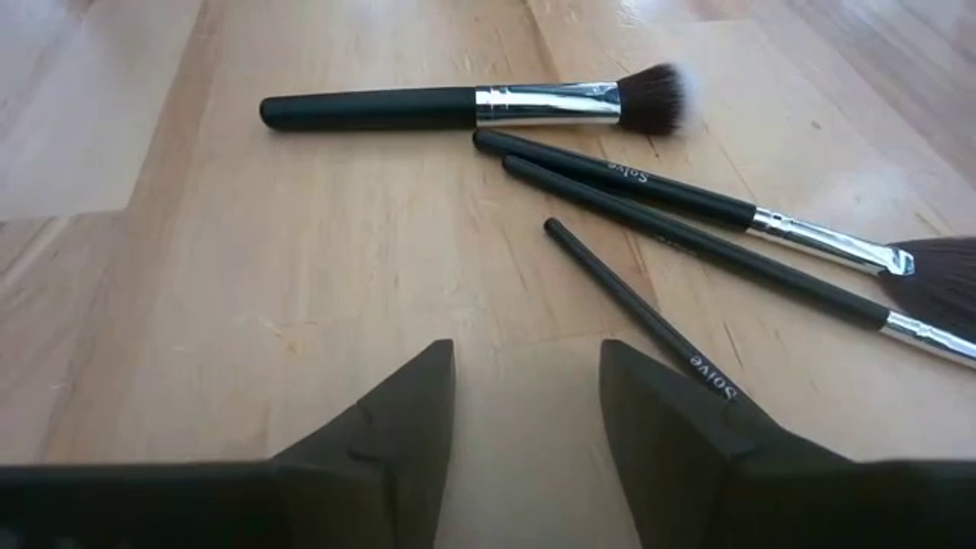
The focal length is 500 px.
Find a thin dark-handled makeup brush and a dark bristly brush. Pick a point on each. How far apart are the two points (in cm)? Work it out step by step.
Thin dark-handled makeup brush: at (851, 307), depth: about 11.8 cm
Dark bristly brush: at (638, 101), depth: about 15.1 cm
Difference in the image plane: about 7.4 cm
Depth difference = 15.1 - 11.8 = 3.3 cm
Straight-line distance = sqrt(difference in the image plane^2 + depth difference^2) = sqrt(7.4^2 + 3.3^2) = 8.1 cm
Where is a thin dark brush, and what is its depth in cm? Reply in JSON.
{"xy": [934, 292], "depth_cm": 12.2}
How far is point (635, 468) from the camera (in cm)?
8.7
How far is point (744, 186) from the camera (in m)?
0.147
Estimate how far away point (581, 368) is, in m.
0.112
